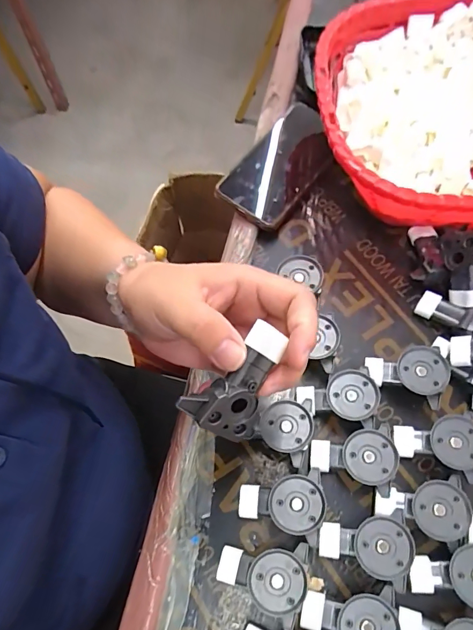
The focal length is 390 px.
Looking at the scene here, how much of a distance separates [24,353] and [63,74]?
181.9cm

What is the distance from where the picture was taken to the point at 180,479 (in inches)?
12.32

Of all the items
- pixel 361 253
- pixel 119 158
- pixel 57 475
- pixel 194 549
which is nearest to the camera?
pixel 57 475

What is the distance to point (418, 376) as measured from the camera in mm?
334

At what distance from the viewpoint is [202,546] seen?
29.1 cm

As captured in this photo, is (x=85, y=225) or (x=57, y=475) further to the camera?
(x=85, y=225)

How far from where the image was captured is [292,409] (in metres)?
0.318

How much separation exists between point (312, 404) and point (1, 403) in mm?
231

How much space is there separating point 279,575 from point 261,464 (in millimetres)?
90

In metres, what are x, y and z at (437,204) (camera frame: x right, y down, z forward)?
(0.162, -0.084, 0.339)

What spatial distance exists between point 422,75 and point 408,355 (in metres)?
0.314

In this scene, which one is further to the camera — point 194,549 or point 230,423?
point 194,549

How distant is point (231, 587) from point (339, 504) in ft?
0.362

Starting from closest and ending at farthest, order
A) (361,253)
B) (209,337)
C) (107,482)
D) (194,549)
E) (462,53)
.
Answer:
(209,337) → (194,549) → (107,482) → (361,253) → (462,53)

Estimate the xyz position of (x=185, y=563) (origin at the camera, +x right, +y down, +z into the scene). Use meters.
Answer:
(-0.041, 0.200, 0.283)

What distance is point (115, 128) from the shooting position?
1.669 meters

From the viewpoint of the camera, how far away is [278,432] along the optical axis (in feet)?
1.019

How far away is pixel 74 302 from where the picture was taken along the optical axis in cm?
37.3

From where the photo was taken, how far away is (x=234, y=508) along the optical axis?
0.304m

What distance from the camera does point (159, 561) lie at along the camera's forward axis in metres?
0.279

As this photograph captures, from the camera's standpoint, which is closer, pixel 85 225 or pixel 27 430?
pixel 27 430

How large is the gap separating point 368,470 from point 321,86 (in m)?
0.352

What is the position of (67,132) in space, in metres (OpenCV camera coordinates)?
(-0.660, -0.682, 1.706)
